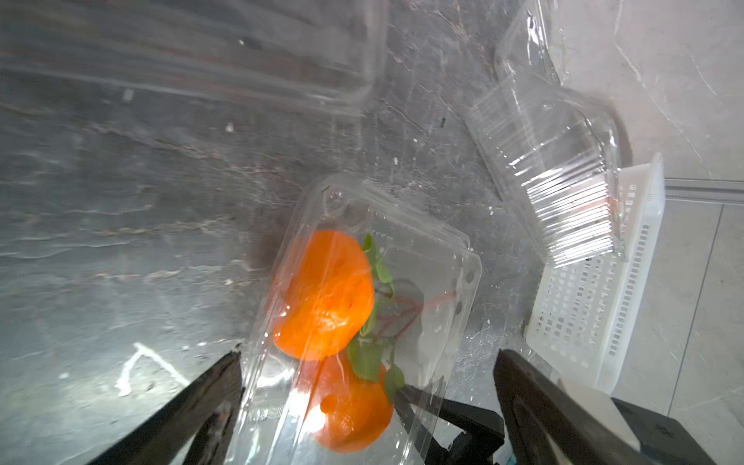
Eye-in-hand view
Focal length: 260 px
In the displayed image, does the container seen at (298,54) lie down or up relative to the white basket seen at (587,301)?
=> Up.
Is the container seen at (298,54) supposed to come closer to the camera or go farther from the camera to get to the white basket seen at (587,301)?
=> Farther.
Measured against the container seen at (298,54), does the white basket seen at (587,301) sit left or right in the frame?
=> Right.
